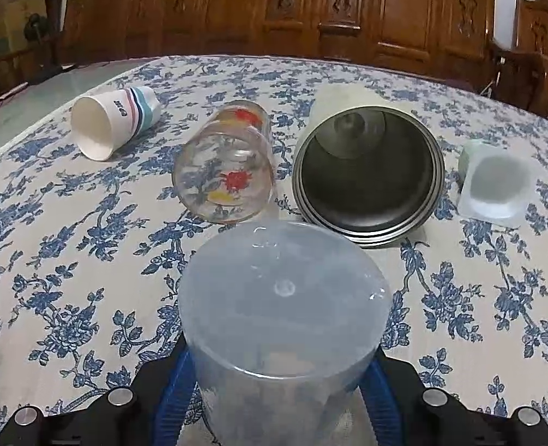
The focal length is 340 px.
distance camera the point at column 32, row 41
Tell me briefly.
Its depth is about 123.1 cm.

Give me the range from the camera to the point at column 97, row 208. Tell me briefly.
About 24.4 cm.

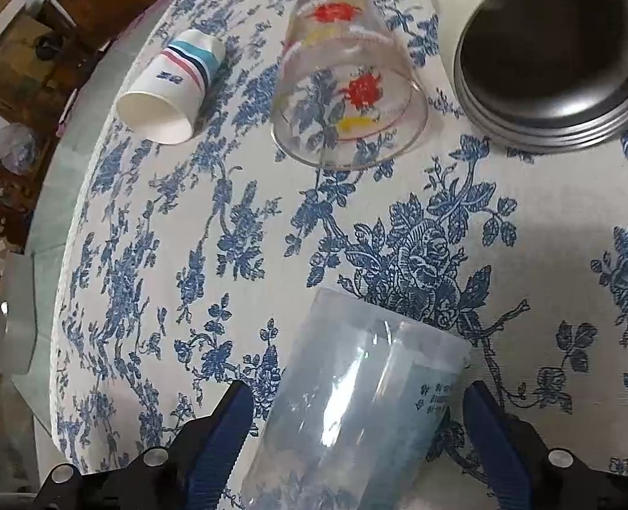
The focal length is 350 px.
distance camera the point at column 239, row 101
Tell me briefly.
Its depth is about 24.3 cm.

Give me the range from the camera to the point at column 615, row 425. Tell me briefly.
About 8.2 cm.

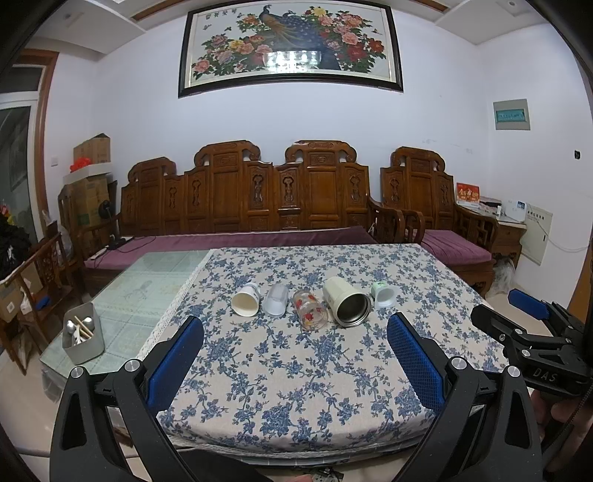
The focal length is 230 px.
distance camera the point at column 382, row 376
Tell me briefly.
Its depth is about 36.8 cm.

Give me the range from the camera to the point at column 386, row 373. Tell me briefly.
About 37.5 cm.

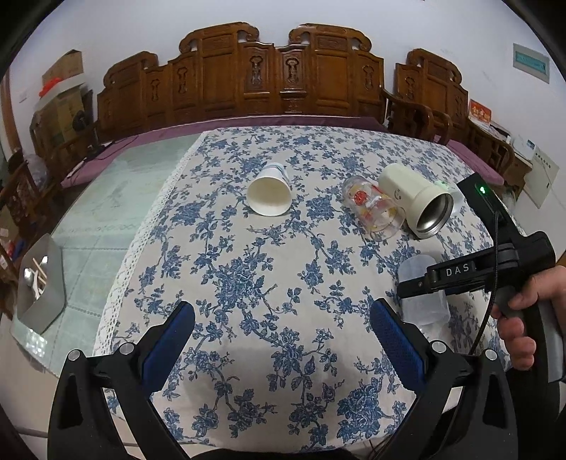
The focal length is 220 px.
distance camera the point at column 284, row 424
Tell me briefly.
Its depth is about 15.2 cm.

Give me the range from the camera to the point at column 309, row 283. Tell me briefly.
About 26.3 cm.

